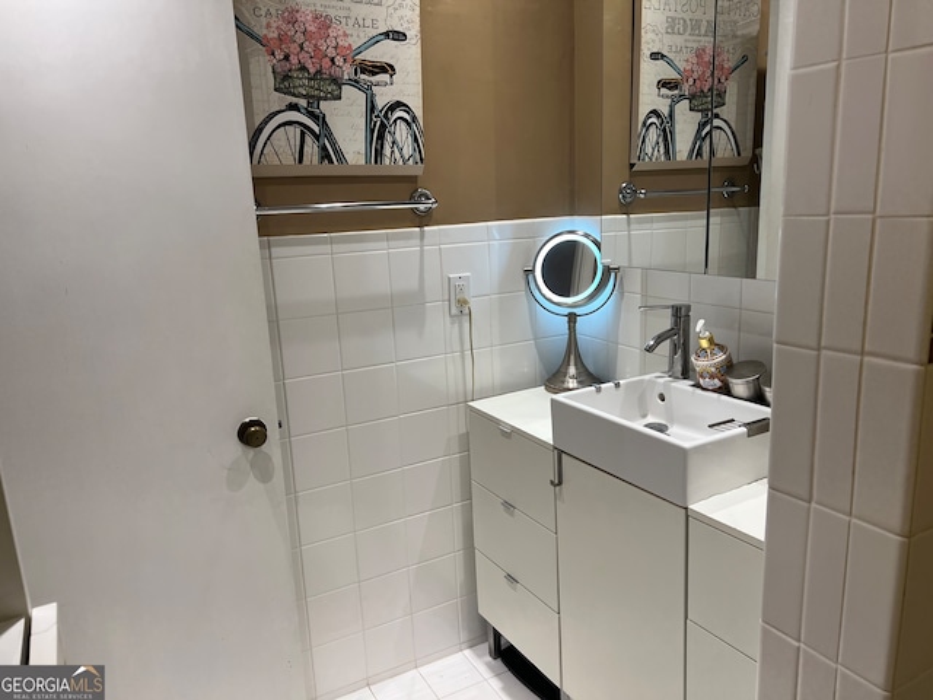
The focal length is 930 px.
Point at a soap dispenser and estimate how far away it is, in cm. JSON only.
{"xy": [710, 360], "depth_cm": 211.5}
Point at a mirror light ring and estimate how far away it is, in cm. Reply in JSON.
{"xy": [554, 244], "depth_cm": 247.5}
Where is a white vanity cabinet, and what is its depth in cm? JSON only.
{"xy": [516, 522], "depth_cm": 230.8}
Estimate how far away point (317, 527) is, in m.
2.322
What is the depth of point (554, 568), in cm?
219.7
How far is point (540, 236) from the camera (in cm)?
250.5
